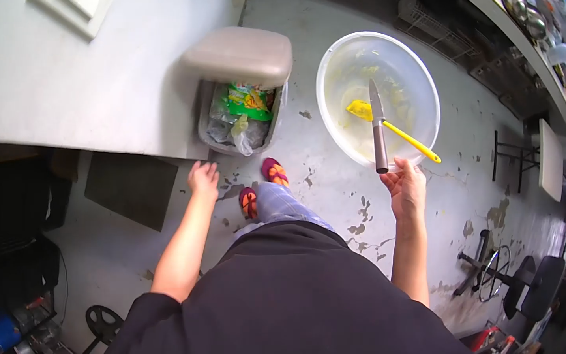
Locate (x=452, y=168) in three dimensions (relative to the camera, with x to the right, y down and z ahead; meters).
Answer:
(1.355, -0.072, 1.574)

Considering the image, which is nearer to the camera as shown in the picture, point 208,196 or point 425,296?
point 425,296

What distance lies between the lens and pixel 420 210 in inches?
13.43

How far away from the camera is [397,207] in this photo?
37.2 centimetres

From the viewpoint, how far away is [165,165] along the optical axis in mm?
1239

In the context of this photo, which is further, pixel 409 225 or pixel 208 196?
pixel 208 196

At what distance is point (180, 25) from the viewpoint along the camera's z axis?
447 millimetres

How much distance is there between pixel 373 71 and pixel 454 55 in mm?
1802

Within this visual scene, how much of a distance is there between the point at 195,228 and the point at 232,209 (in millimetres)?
912

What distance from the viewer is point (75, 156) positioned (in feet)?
4.053

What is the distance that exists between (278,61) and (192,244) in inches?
16.28

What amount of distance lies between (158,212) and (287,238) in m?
1.250

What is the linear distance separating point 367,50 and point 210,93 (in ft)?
1.698

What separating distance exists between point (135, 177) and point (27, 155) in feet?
2.823

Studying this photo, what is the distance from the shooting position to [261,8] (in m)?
1.292

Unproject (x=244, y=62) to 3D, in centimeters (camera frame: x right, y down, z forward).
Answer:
(-6.9, -22.6, 43.9)

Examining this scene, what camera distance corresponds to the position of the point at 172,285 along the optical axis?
0.350 meters

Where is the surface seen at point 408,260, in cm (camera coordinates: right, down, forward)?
(21.1, 13.1, 34.1)

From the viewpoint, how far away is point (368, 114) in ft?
1.466

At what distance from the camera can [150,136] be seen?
45.3 cm
